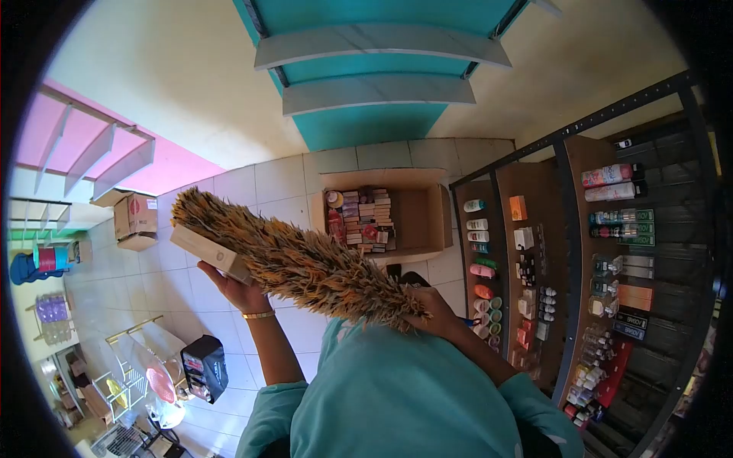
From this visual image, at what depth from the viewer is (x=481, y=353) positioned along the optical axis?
31.2 cm

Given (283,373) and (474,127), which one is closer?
(283,373)

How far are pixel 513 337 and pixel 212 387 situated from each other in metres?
1.672

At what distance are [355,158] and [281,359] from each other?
1128 millimetres

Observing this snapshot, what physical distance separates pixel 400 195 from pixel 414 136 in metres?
0.336

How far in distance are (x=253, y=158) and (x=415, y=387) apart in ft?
4.115

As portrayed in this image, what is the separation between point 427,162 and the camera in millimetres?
1252

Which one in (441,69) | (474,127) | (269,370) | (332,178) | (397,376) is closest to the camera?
(397,376)

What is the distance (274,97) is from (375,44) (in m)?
0.588

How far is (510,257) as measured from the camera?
2.631 ft

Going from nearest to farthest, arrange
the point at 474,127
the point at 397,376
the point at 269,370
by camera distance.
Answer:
the point at 397,376, the point at 269,370, the point at 474,127

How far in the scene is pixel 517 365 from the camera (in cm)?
78.8

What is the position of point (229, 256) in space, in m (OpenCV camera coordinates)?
(-0.155, 0.022, 0.230)

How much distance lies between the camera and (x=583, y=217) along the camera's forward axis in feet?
1.373

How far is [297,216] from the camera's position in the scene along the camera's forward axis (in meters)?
1.247

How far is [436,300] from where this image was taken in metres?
0.346

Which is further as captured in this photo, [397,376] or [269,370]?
[269,370]

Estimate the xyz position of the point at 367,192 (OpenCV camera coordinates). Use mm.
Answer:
(-4, -216, 1125)

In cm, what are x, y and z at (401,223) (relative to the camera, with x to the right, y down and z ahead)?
(17.5, -7.4, 124.2)

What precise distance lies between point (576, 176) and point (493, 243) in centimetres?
65.2

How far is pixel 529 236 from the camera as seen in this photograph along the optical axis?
75.6cm

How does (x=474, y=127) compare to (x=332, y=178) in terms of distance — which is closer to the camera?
(x=332, y=178)

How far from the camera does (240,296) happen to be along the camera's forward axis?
1.010ft
